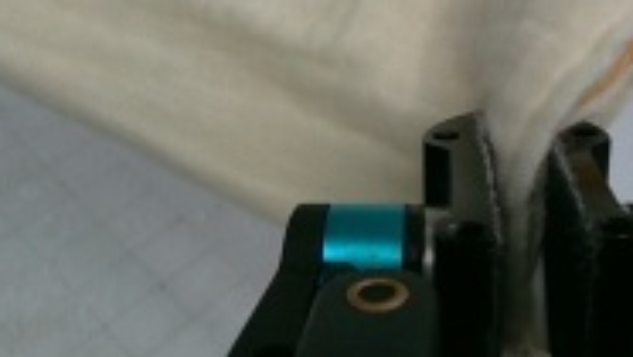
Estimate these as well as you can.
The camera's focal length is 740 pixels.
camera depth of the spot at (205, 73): 0.16 m
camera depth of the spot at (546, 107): 0.11 m
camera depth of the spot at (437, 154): 0.10 m
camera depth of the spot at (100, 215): 0.31 m
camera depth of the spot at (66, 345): 0.27 m
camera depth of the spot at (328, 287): 0.07 m
